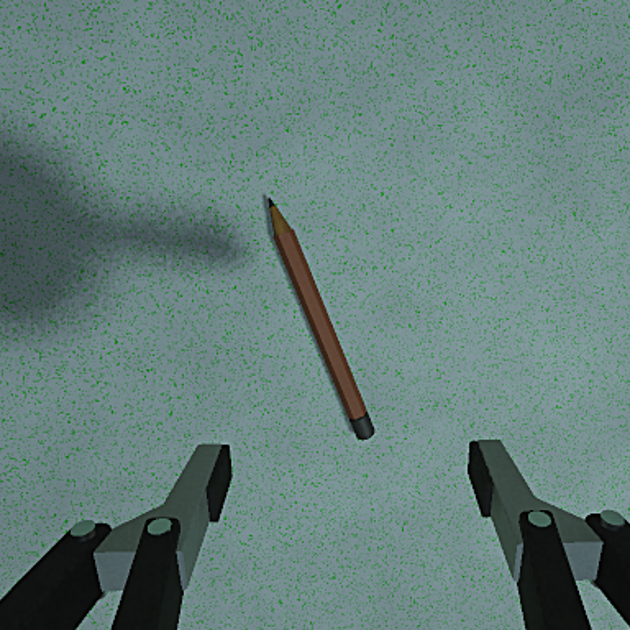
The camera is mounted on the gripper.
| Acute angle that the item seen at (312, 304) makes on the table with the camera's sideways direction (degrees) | 68 |
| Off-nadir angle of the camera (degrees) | 13 |
